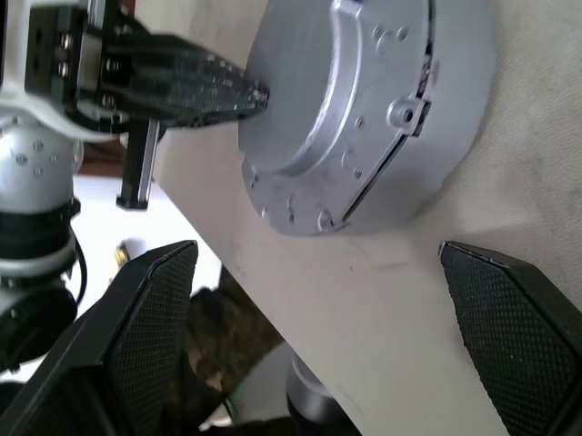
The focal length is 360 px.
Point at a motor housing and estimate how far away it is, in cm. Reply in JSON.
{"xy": [436, 137], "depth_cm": 9.3}
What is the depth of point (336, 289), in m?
0.15
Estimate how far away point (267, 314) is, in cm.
19.1
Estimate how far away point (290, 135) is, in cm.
11.3
